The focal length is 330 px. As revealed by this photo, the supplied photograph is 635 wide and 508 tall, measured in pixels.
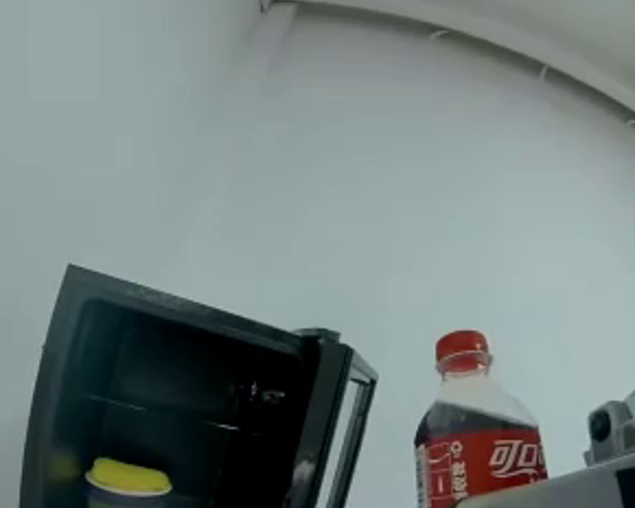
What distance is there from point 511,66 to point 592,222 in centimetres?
88.0

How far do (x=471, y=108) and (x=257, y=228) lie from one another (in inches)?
41.94

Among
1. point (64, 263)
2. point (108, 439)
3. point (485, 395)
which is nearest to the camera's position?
point (485, 395)

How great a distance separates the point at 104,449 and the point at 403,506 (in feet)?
3.00

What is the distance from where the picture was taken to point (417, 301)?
1092 mm

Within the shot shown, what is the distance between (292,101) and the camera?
1.39 meters

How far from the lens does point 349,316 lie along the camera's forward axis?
107.4 cm

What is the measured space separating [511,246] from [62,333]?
133.3 centimetres

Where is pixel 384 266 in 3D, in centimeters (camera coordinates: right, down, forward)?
(22.8, 3.7, 113.5)

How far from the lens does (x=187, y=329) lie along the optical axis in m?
0.44

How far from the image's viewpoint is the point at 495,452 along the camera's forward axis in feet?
0.34

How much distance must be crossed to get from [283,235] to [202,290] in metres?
0.34

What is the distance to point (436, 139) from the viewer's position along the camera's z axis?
1328mm

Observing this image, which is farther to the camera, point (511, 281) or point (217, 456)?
point (511, 281)

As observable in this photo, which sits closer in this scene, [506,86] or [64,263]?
[64,263]

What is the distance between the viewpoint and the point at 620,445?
4.57 inches

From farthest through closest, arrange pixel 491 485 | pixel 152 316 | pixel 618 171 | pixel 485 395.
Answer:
pixel 618 171 → pixel 152 316 → pixel 485 395 → pixel 491 485

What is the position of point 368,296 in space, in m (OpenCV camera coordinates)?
(0.172, 0.139, 1.098)

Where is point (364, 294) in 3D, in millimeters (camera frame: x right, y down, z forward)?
(158, 132, 1100)

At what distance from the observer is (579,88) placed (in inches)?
58.93

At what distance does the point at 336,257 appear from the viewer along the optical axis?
1.15 metres

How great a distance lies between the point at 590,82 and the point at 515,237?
1.07m
